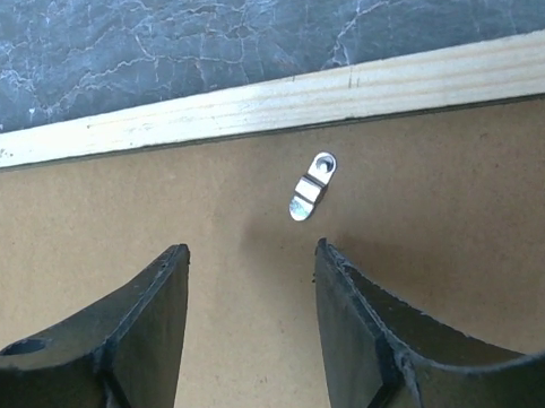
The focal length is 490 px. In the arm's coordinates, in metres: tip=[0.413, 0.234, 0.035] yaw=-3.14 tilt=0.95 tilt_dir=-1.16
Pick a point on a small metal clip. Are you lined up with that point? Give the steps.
Small metal clip: at (313, 181)
Going straight down, the gripper lands at: (278, 246)
Offset right in the image ~ 0.013 m
Offset up in the image ~ 0.022 m
Image right, in the arm's axes = (cos(yaw), sin(yaw)) = (cos(-3.14), sin(-3.14)) = (-1.000, -0.002)
Image up, in the arm's axes = (-sin(yaw), cos(yaw)) = (0.002, -1.000)
Move = offset right * image right + offset up * image up = 0.013 * (-1.000, -0.002) + 0.022 * (0.002, -1.000) = (-0.013, -0.022) m
Goal = tip + move = (0.413, 0.234) + (-0.013, -0.022) = (0.400, 0.212) m
Distance to move = sqrt((-0.013)**2 + (-0.022)**2) = 0.026 m
Lined up (within 0.02 m)? 0.026 >= 0.02, so no
